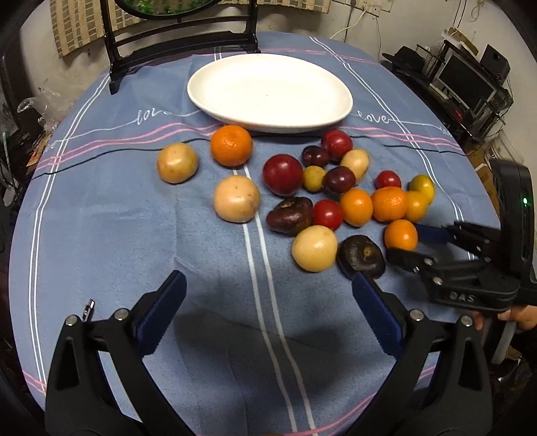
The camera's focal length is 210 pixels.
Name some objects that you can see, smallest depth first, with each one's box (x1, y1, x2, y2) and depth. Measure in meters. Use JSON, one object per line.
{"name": "pale yellow fruit", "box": [292, 225, 338, 272], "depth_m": 0.156}
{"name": "pale yellow fruit", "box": [213, 175, 260, 223], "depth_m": 0.175}
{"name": "small red tomato", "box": [313, 199, 344, 231], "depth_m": 0.179}
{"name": "orange fruit", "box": [371, 186, 408, 222], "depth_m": 0.180}
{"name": "orange fruit", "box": [340, 188, 373, 227], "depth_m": 0.180}
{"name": "dark purple fruit", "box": [323, 166, 356, 195], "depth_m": 0.185}
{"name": "red round fruit", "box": [263, 154, 303, 197], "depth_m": 0.187}
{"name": "orange fruit", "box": [404, 191, 429, 223], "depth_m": 0.188}
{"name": "pale yellow fruit", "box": [157, 143, 198, 184], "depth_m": 0.189}
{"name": "orange fruit", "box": [210, 125, 253, 167], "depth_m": 0.197}
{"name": "pale yellow fruit", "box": [340, 148, 370, 184], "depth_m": 0.202}
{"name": "small yellow fruit", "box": [303, 166, 326, 193], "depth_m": 0.203}
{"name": "small yellow fruit", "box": [409, 174, 435, 204], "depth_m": 0.204}
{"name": "small red tomato", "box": [375, 170, 402, 189], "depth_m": 0.211}
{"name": "red round fruit", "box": [321, 130, 353, 163], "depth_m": 0.218}
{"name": "dark purple fruit", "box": [301, 146, 330, 168], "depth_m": 0.219}
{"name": "white oval plate", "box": [187, 54, 353, 133], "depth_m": 0.293}

